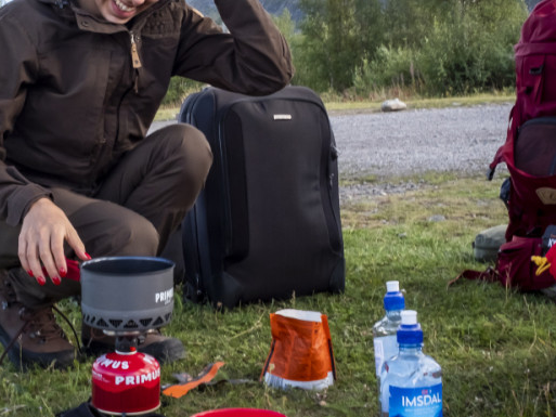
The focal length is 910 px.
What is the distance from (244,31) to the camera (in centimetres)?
316

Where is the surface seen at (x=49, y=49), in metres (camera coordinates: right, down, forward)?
(-0.76, -0.53, 2.96)

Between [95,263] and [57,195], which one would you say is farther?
[57,195]

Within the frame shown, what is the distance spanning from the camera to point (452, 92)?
76.1 ft

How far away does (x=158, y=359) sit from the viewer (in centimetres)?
313

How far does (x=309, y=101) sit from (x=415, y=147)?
6.69 metres

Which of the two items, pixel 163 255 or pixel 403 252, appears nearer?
pixel 163 255

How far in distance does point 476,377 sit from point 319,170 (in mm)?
1393

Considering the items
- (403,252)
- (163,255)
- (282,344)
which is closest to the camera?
(282,344)

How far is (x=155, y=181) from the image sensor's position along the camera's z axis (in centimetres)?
325

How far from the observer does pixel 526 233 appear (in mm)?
4199

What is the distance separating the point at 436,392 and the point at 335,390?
2.90ft

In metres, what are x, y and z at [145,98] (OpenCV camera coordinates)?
(-0.47, -0.39, 3.20)

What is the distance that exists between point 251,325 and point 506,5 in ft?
143

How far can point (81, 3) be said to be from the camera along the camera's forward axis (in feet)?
9.81

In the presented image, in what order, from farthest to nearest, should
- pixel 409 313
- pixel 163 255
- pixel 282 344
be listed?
pixel 163 255
pixel 282 344
pixel 409 313

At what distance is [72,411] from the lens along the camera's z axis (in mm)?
2304

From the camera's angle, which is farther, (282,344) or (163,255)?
(163,255)

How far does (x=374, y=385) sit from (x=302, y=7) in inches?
2012

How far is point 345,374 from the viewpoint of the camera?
9.87 feet

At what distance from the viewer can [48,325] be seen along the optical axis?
10.3 feet

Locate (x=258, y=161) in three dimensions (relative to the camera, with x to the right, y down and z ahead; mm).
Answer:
(-84, -198, 3863)

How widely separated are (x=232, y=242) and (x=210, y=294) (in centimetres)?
25
